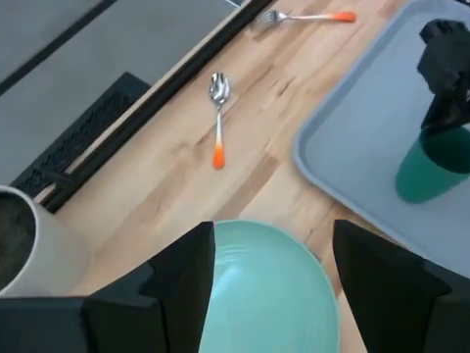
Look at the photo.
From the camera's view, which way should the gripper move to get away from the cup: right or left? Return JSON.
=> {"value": "left"}
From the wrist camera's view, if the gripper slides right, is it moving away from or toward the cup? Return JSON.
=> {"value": "toward"}
